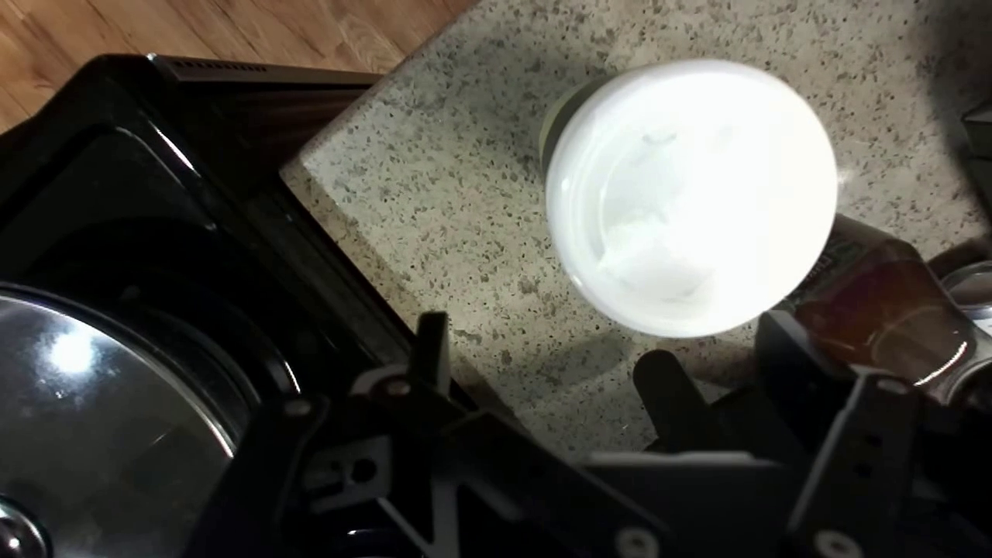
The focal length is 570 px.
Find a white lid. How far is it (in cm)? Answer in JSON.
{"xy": [694, 167], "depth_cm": 17.2}
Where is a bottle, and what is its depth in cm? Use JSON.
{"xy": [880, 316], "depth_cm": 24.3}
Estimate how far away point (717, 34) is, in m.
0.344
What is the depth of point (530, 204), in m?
0.381
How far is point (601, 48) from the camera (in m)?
0.350
